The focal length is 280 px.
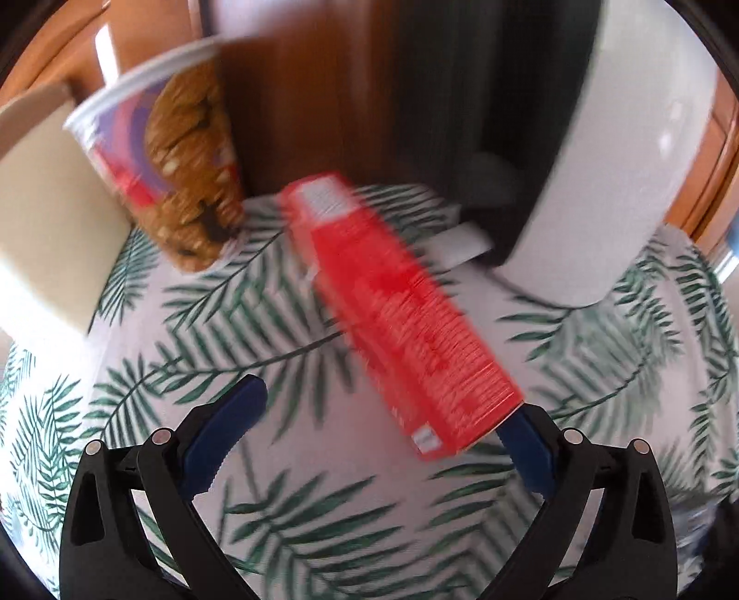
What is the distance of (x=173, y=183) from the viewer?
0.101m

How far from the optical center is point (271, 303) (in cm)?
14.7

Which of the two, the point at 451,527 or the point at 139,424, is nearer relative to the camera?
the point at 451,527

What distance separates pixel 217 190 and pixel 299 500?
0.152 metres

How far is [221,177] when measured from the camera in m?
0.125

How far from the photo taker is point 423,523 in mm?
87

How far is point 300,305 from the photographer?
0.145 metres

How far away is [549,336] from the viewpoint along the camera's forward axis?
0.131 m

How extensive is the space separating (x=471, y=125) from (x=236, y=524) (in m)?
0.170

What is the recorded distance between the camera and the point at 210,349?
132mm

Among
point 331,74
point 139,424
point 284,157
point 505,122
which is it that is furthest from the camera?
point 284,157

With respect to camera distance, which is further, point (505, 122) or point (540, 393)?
point (540, 393)

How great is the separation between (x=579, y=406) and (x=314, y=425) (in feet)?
0.431

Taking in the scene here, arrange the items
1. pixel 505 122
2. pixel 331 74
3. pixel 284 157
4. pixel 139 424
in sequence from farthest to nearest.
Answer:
pixel 284 157, pixel 331 74, pixel 139 424, pixel 505 122

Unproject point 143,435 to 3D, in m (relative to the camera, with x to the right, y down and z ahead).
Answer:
(-0.118, 0.071, 0.104)

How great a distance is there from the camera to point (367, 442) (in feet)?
0.355

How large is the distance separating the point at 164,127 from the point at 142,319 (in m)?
0.122

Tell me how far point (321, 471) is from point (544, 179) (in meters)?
0.150

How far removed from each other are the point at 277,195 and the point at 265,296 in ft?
0.314

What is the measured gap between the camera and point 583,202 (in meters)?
0.088

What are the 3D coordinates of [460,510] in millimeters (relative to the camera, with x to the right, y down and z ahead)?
(39, 86, 89)

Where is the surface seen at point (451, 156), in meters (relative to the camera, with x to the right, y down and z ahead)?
(0.025, -0.043, 0.074)

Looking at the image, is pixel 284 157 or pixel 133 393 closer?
pixel 133 393
